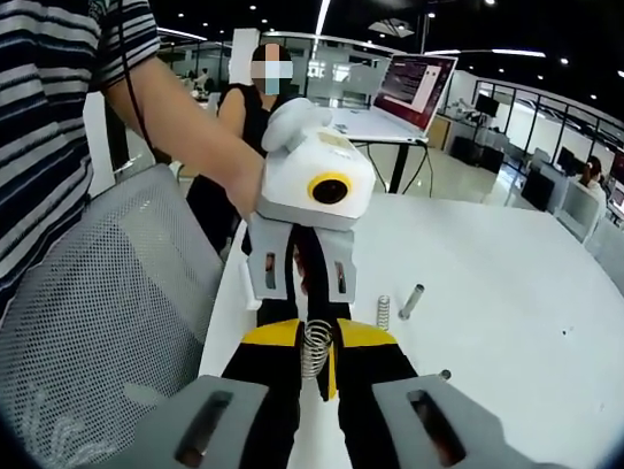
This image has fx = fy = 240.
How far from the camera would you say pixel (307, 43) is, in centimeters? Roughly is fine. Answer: 416 cm.
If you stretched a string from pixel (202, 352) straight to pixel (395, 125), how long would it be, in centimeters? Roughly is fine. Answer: 74 cm.
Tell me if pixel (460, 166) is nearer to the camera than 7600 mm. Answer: Yes.
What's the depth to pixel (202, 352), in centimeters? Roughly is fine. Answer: 26 cm.
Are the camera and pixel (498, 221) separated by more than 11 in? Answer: Yes.
